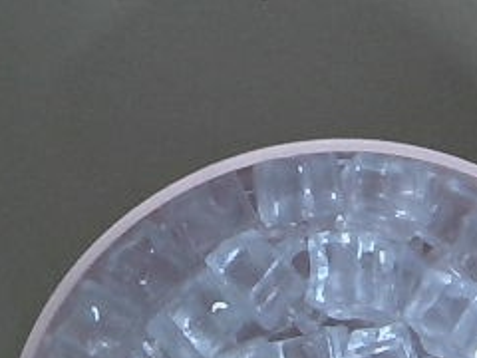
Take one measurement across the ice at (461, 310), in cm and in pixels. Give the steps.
Actual span ≈ 2.7 cm
Edges: (443, 356), (474, 281)
Span in pixels = √((474 - 443)² + (356 - 281)²) = 81 px
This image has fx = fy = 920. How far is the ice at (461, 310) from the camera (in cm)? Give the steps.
Depth = focal length × actual span / span in pixels = 920 × 2.7 / 81 = 30.7 cm
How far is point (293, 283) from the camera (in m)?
0.297
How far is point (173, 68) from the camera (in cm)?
35.4
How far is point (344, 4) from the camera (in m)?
0.351
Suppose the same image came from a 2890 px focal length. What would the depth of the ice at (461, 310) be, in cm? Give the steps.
Depth = focal length × actual span / span in pixels = 2890 × 2.7 / 81 = 96.3 cm
